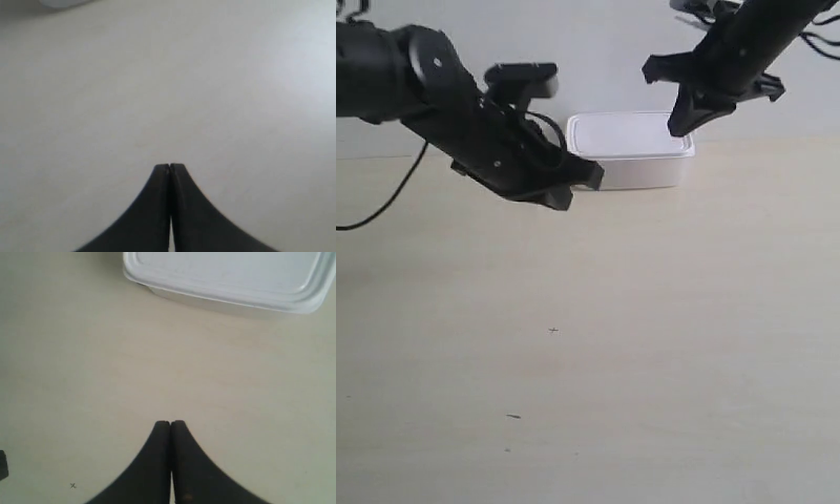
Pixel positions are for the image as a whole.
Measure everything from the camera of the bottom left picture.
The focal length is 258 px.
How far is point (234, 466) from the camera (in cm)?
28.1
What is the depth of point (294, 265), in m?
0.216
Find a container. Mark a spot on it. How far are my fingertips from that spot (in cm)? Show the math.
Where the fingertips would meet: at (170, 440), depth ≈ 12.0 cm
Container: at (225, 276), depth ≈ 23.4 cm
Ahead = object depth − fingertip depth = 23.4 − 12.0 = 11.4 cm
Right of the fingertips ≈ 5.1 cm
Down from the fingertips ≈ -11.6 cm
Straight-line distance = √(ahead² + right² + down²) = √(11.4² + 5.1² + (-11.6)²) = 17.0 cm
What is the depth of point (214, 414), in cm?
29.1
